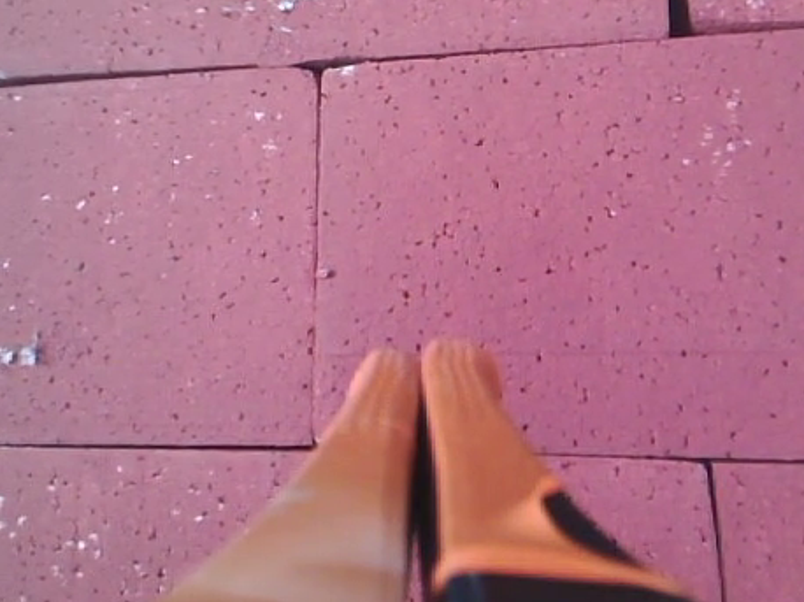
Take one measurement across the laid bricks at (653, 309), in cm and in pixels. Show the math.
Actual size ≈ 11.9 cm
Opposite edges: (653, 43), (653, 455)
Size in the image = 455 - 43 = 412 px
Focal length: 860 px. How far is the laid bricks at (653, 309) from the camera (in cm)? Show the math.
Distance from the camera = focal length × actual size / size in the image = 860 × 11.9 / 412 = 24.8 cm
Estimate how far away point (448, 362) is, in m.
0.110
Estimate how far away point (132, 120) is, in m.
0.293
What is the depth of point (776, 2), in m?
0.255
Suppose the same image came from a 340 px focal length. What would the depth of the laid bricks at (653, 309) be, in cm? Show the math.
Distance from the camera = focal length × actual size / size in the image = 340 × 11.9 / 412 = 9.8 cm
